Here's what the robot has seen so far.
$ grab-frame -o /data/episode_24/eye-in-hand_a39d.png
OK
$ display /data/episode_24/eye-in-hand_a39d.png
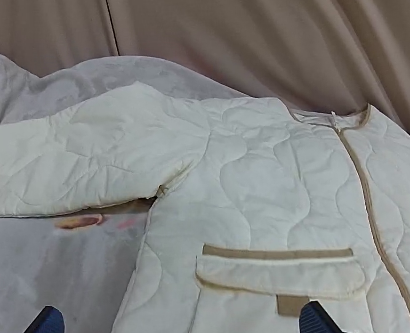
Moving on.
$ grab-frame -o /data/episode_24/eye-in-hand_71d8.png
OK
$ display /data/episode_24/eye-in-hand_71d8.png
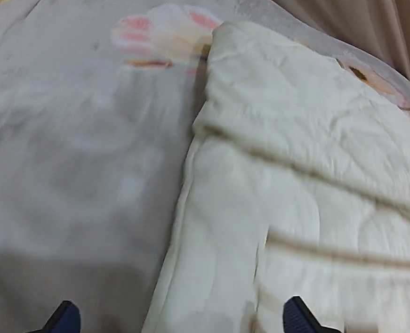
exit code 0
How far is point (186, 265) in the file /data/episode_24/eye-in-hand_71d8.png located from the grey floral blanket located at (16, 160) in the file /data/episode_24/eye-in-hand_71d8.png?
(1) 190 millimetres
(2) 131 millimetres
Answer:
2
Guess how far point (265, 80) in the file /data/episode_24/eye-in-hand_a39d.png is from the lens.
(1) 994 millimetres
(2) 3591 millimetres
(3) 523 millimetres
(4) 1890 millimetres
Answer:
3
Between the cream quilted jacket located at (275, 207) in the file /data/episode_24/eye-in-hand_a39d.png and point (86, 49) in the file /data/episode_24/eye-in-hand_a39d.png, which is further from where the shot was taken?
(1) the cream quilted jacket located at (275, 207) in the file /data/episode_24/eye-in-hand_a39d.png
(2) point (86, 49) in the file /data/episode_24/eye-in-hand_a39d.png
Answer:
2
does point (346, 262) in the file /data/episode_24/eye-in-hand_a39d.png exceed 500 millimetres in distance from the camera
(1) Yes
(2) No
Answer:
2
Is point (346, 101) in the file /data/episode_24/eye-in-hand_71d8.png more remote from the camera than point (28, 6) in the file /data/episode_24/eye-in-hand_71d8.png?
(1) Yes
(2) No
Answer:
2
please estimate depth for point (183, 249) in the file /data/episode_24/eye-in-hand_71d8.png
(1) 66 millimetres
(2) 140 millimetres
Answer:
2
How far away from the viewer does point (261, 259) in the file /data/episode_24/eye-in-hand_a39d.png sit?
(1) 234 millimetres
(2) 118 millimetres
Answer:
1
